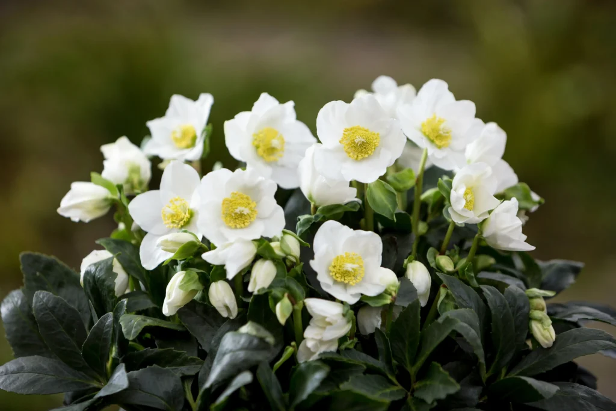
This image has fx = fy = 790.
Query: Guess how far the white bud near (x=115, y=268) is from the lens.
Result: Around 52.2 centimetres.
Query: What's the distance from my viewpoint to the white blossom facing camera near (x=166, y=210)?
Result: Around 50.3 centimetres.
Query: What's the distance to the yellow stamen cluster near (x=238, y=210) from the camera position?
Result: Around 46.3 centimetres.
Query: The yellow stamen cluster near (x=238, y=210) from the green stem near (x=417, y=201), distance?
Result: Around 13.9 centimetres.
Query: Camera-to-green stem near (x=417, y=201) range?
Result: Around 53.9 centimetres.
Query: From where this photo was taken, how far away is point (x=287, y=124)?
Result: Around 53.0 centimetres.
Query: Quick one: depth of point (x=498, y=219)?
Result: Around 48.4 centimetres.
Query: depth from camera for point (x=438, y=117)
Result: Around 52.9 centimetres.
